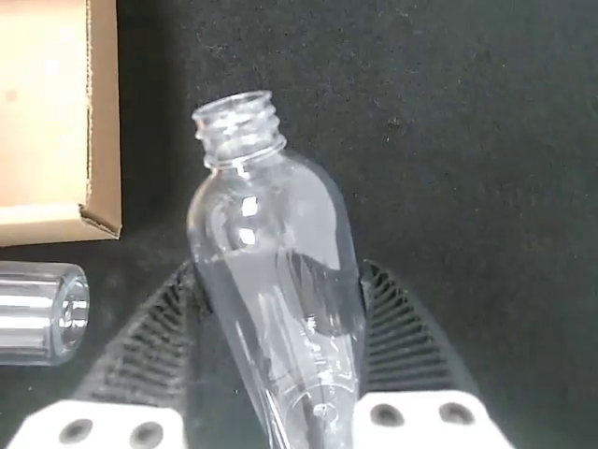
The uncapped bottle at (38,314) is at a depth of 163 mm.
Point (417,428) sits 74 mm from the camera.
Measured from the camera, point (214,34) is 229 mm away.
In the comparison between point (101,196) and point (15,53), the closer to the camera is point (101,196).
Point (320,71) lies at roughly 229 mm from the camera.
